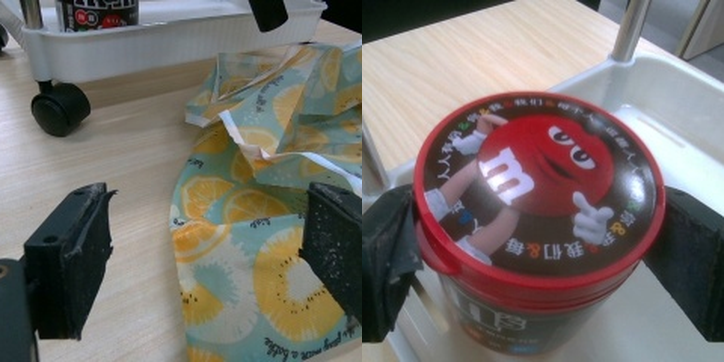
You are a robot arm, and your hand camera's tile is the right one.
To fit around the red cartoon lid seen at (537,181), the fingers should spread 6.4 centimetres.
